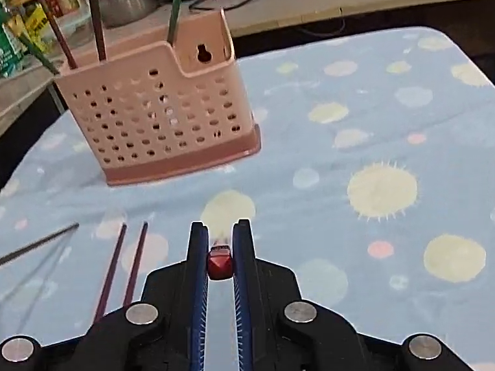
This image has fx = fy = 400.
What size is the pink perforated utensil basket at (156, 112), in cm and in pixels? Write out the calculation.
Real size ≈ 16.0 cm
Edges: (135, 35), (178, 174)
Size in the image = sqrt((178 - 135)^2 + (174 - 35)^2) = 145 px
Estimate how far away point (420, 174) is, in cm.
32.1
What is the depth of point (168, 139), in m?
0.42
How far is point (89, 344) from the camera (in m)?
0.06
